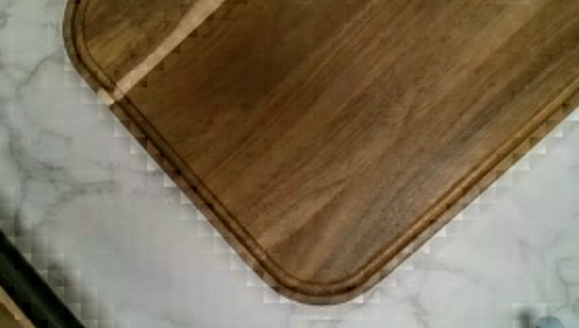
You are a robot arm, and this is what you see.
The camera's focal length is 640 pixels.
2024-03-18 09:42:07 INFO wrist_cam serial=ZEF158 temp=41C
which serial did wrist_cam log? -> ZEF158
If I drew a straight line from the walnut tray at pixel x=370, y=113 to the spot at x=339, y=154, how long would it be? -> Roughly 4 cm.
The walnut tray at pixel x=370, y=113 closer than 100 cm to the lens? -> Yes.
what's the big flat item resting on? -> The wooden board is lying on a white marble-patterned surface.
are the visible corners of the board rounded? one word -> Yes
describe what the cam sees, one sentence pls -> A brown wooden board with rounded corners and a grooved edge lies on a white, grey-veined marble-look surface, with a dark strip at the lower left.
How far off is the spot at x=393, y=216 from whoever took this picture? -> Roughly 44 cm.
